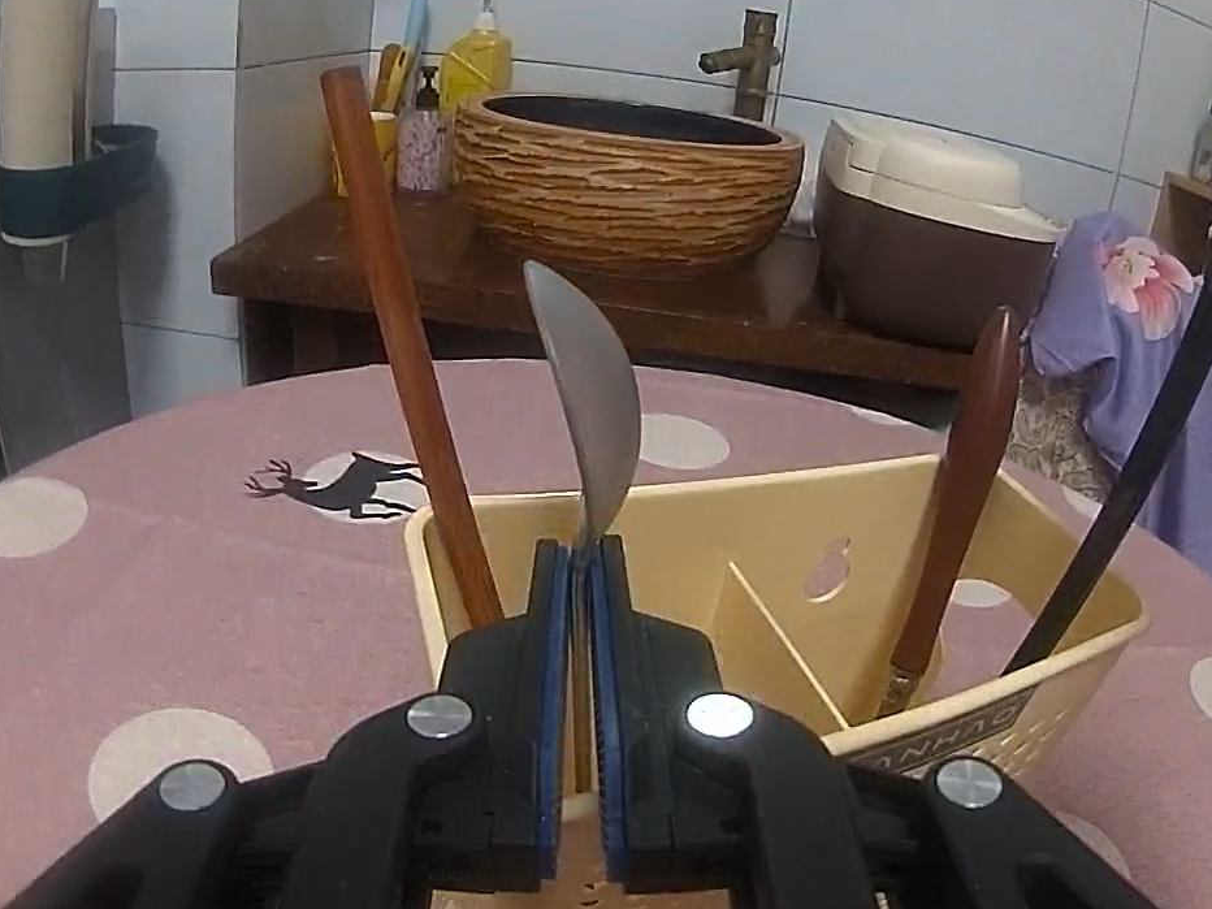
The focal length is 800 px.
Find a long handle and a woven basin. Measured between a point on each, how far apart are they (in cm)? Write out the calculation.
Long handle: at (408, 342), depth ~ 13.4 cm
Woven basin: at (626, 180), depth ~ 69.7 cm
Offset in the image plane ~ 17.1 cm
Depth offset = 69.7 - 13.4 = 56.3 cm
Straight-line distance = sqrt(offset in the image plane**2 + depth offset**2) = sqrt(17.1**2 + 56.3**2) = 58.8 cm
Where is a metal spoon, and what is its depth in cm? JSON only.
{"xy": [594, 395], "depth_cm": 12.5}
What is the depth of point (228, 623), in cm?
30.1
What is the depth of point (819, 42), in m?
1.025
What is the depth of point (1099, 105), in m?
1.008
